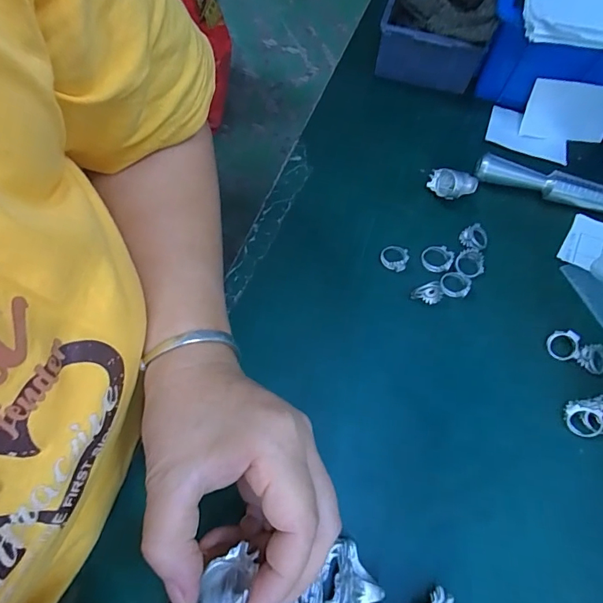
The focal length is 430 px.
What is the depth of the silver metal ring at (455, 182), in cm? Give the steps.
Endpoints: (428, 178), (476, 189)
Actual span ~ 4.1 cm
Span in pixels = sqrt((476 - 428)**2 + (189 - 178)**2) = 49 px
Depth = focal length * actual span / span in pixels = 430 * 4.1 / 49 = 36.0 cm
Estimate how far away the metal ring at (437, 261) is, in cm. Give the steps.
Endpoints: (420, 258), (454, 258)
Actual span ~ 2.7 cm
Span in pixels = 454 - 420 = 34 px
Depth = focal length * actual span / span in pixels = 430 * 2.7 / 34 = 34.1 cm
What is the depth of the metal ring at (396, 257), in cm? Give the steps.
Endpoints: (379, 257), (409, 257)
Actual span ~ 2.4 cm
Span in pixels = 409 - 379 = 30 px
Depth = focal length * actual span / span in pixels = 430 * 2.4 / 30 = 34.4 cm
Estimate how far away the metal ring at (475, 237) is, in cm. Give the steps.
Endpoints: (458, 238), (487, 238)
Actual span ~ 2.3 cm
Span in pixels = 487 - 458 = 29 px
Depth = focal length * actual span / span in pixels = 430 * 2.3 / 29 = 34.1 cm
